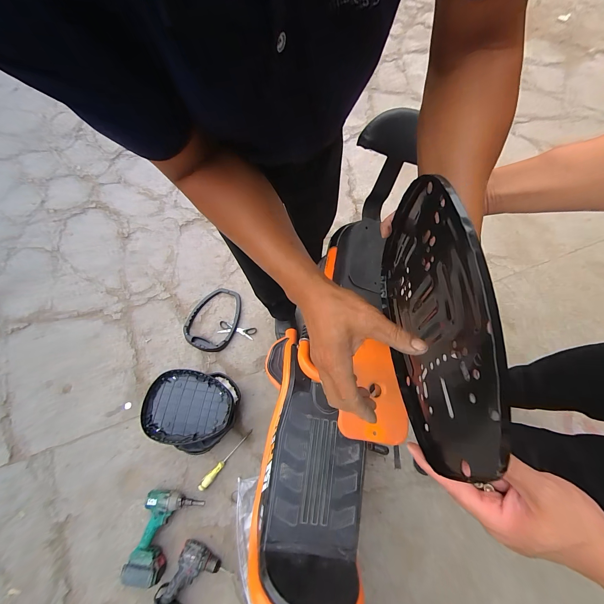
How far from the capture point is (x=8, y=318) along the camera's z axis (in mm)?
1147

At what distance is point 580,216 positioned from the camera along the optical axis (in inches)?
56.68

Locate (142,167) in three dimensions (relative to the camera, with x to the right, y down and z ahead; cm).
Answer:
(-91.0, -77.1, 152.6)

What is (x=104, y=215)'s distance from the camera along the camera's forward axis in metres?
1.416

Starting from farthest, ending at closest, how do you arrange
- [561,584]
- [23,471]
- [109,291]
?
1. [109,291]
2. [23,471]
3. [561,584]

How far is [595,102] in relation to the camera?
64.97 inches

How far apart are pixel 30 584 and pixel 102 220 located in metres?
1.445

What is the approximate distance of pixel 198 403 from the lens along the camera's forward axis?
0.970 m

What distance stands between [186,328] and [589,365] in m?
1.262

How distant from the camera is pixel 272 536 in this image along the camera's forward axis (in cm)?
66.3

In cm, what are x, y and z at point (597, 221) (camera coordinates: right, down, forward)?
(155.1, -42.2, 140.0)

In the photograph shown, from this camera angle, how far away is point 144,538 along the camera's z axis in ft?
2.807

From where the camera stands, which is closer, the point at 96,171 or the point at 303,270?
the point at 303,270

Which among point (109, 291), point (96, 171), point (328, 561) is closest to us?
point (328, 561)

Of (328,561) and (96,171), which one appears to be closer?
(328,561)

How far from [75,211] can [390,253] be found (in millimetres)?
1678

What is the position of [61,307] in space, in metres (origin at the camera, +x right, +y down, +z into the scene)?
(-1.076, 0.024, 1.193)

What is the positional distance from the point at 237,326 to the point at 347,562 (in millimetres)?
849

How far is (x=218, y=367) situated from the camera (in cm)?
111.6

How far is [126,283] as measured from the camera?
1.262m

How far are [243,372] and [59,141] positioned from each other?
1738 millimetres

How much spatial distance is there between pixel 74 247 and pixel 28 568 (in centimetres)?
122.2

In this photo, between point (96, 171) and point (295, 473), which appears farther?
point (96, 171)
